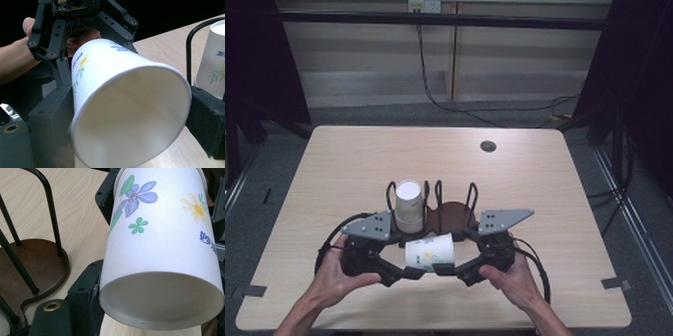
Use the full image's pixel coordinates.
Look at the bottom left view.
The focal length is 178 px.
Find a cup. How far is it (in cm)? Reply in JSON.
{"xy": [161, 248], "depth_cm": 6.3}
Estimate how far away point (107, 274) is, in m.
0.069
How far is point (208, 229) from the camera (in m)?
0.076
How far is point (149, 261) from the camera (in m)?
0.061
